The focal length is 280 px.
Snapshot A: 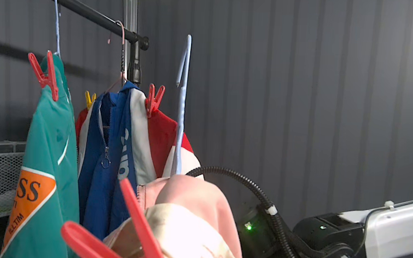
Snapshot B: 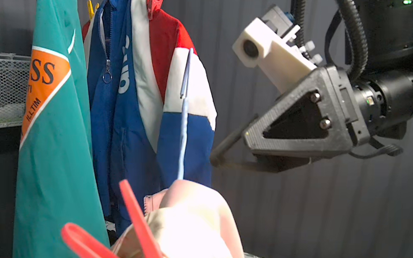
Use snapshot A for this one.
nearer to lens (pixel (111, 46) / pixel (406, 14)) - pixel (406, 14)
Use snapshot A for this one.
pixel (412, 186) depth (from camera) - 71 cm
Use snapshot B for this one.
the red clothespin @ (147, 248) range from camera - 10 cm
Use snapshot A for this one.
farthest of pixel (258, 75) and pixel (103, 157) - pixel (258, 75)
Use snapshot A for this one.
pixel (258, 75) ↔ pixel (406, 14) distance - 32 cm
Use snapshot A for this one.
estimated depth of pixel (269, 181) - 81 cm
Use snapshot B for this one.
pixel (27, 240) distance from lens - 25 cm
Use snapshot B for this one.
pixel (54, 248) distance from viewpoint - 25 cm
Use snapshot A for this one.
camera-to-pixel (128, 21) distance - 96 cm
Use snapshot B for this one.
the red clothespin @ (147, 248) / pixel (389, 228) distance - 80 cm
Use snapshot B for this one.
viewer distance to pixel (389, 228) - 73 cm
